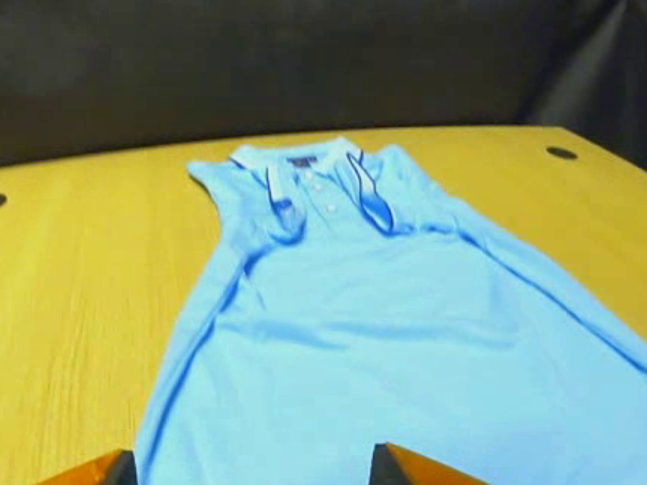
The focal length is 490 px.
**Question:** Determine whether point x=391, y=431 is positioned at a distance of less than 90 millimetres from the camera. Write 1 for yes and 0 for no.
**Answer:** 0

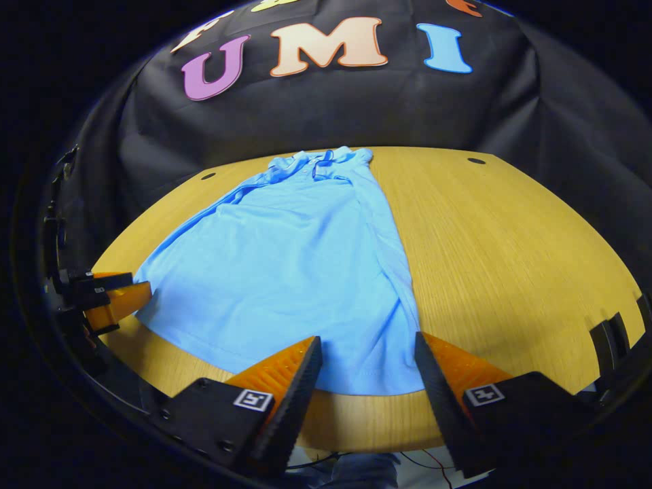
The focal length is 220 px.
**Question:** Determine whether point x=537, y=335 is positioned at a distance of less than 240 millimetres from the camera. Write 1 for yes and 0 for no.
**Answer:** 1

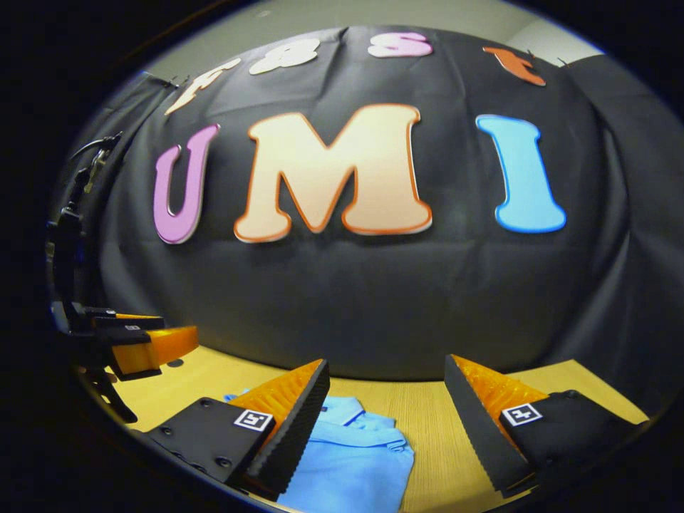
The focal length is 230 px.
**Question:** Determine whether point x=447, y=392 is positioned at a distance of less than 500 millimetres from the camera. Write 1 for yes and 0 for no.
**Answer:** 1

